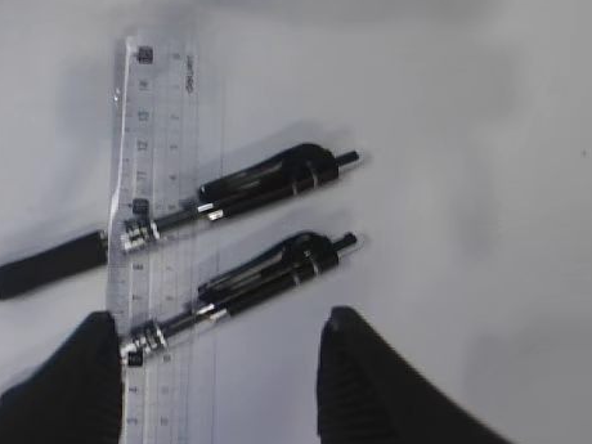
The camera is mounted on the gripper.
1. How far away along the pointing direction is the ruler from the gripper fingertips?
around 11.4 centimetres
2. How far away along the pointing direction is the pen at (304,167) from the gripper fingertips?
around 10.4 centimetres
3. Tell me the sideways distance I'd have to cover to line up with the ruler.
left by 1.6 centimetres
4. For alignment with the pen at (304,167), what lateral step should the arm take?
right by 3.3 centimetres
